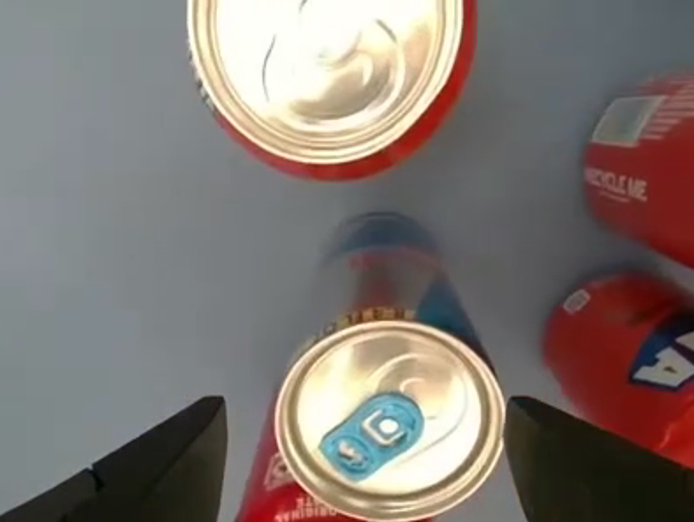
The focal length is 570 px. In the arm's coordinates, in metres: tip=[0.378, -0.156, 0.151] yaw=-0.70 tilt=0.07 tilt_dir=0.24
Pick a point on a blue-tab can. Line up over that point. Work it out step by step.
Blue-tab can: pixel (388, 422)
Where the gripper would land: (354, 379)
Error right in the picture ~ 0.008 m
Error up in the picture ~ -0.009 m
Picture right, in the arm's axes = (cos(yaw), sin(yaw)) = (cos(-0.70), sin(-0.70)) = (0.765, -0.644)
Picture up, in the arm's axes = (-sin(yaw), cos(yaw)) = (0.644, 0.765)
Move = error right * picture right + error up * picture up = 0.008 * (0.765, -0.644) + (-0.009) * (0.644, 0.765) = (0.000, -0.012) m
Target = tip + move = (0.378, -0.156) + (0.000, -0.012) = (0.378, -0.168) m
Distance to move = sqrt(0.000**2 + (-0.012)**2) = 0.012 m
Lined up before moving (within 0.02 m)? 0.012 < 0.02, so yes
